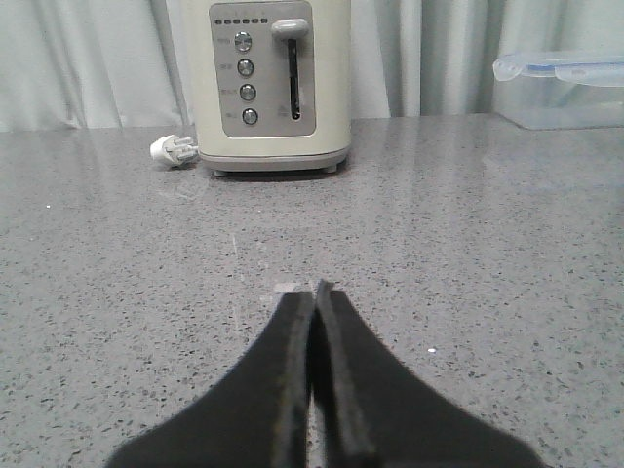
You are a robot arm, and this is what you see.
### Which is the more faraway one, the surface at [117, 135] or the surface at [415, 186]?
The surface at [117, 135]

### What is the direct line distance between the surface at [498, 419] and the surface at [415, 186]? (in centimeters)
25.8 centimeters

### What is the true 3D distance from the surface at [2, 425] to the surface at [162, 330]? (in centimeters)
7.7 centimeters

